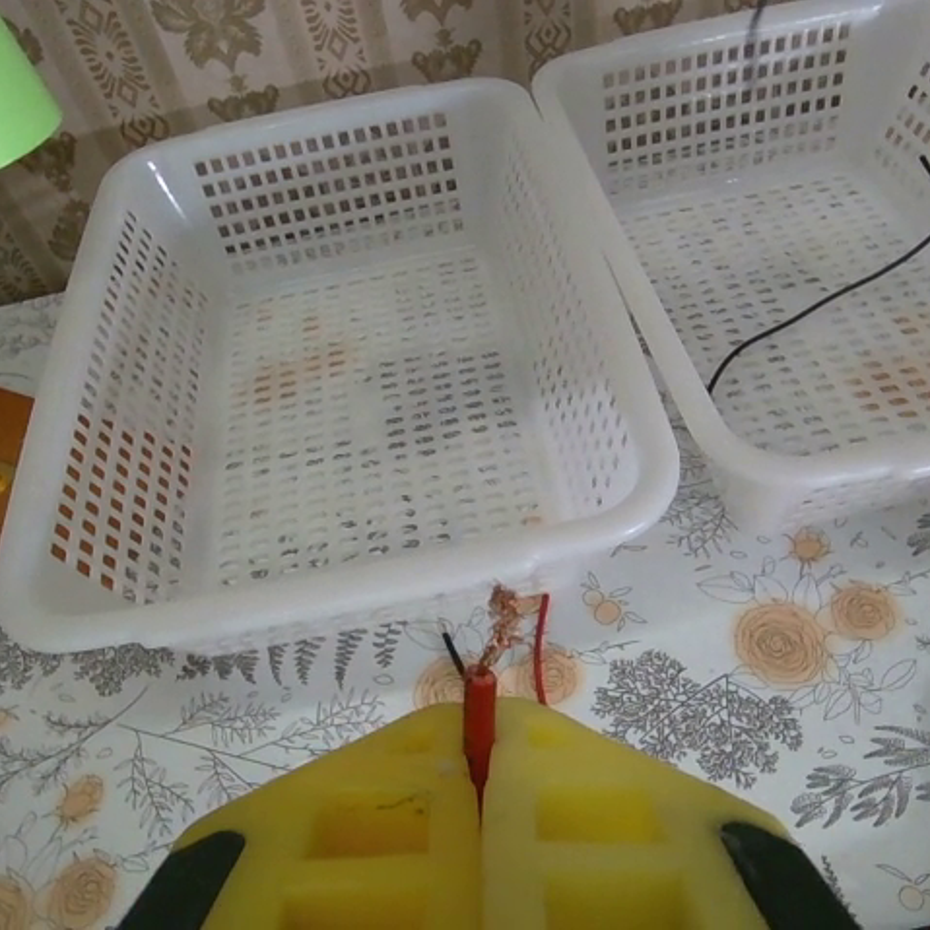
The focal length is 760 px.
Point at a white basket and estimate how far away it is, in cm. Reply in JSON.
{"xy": [348, 387], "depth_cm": 46.2}
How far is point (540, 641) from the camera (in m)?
0.35
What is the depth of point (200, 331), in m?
0.49
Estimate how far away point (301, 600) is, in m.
0.26
